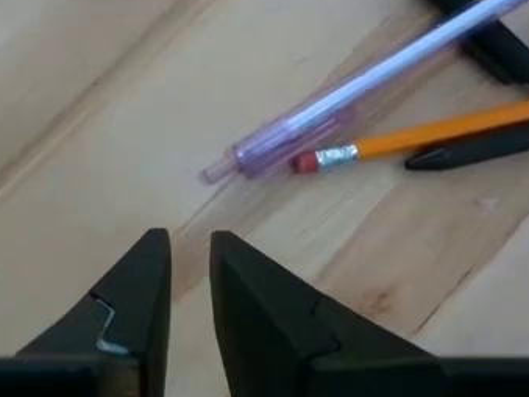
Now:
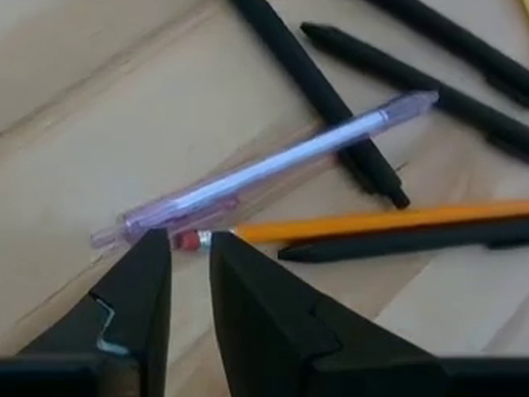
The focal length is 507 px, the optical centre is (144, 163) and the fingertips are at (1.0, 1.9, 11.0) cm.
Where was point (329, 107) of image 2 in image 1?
out of view
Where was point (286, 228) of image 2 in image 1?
[412, 135]
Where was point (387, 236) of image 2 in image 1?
out of view
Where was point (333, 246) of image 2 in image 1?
[468, 147]
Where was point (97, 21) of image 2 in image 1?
out of view
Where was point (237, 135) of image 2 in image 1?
[344, 42]
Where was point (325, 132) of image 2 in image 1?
[443, 22]
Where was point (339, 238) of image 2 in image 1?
[474, 137]
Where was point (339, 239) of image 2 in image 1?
[474, 139]
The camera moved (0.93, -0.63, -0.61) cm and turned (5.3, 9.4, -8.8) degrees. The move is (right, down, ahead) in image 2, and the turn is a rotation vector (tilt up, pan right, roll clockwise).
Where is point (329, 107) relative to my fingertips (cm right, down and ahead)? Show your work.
Same point in image 1: out of view, so can't triangulate
Depth ≈ 22.6 cm
Right of the camera = (x − centre x) × depth ÷ focal length = (329 − 144) × 22.6 ÷ 507 = 8.2 cm
Down from the camera = (y − centre y) × depth ÷ focal length = (107 − 163) × 22.6 ÷ 507 = -2.5 cm
From the fingertips = (right, down, depth) − fingertips = (8.2, -2.5, 22.6) − (1.0, 1.9, 11.0) = (7.2, -4.4, 11.6) cm
Would the fingertips close on that exact spot? no
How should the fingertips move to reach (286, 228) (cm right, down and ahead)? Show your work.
Same point in image 1: (412, 135)
Lens distortion: small
Corrected for the turn = (412, 135) rotated by (-5.3, -9.4, 8.8) degrees = (312, 215)
Shift in x = 312 − 286 = 26 px
Pixels from centre = 312 − 144 = 168 px
Depth = (focal length × move right − pixels from centre × move ahead) ÷ shift = (507 × 0.93 − 168 × (-0.61)) ÷ 26 = (471.51 − (-102.48)) ÷ 26 = 573.99 ÷ 26 = 22.1 cm
Right of the camera = (x − centre x) × depth ÷ focal length = (286 − 144) × 22.1 ÷ 507 = 6.2 cm
Down from the camera = (y − centre y) × depth ÷ focal length = (228 − 163) × 22.1 ÷ 507 = 2.8 cm
From the fingertips = (right, down, depth) − fingertips = (6.2, 2.8, 22.1) − (1.0, 1.9, 11.0) = (5.2, 0.9, 11.1) cm
Would the fingertips close on that exact spot? no
